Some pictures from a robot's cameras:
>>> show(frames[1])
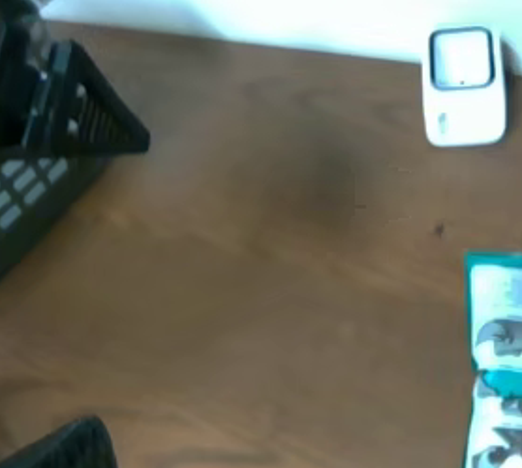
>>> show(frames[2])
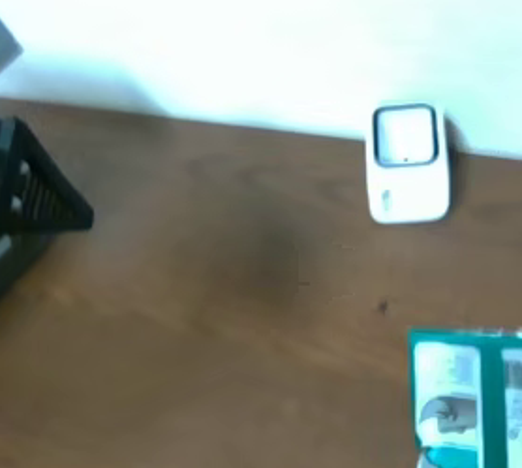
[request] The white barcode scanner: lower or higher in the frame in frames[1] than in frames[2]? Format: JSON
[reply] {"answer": "higher"}
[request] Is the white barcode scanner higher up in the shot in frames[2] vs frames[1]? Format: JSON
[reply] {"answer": "no"}
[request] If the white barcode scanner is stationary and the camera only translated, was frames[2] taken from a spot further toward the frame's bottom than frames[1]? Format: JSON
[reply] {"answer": "no"}
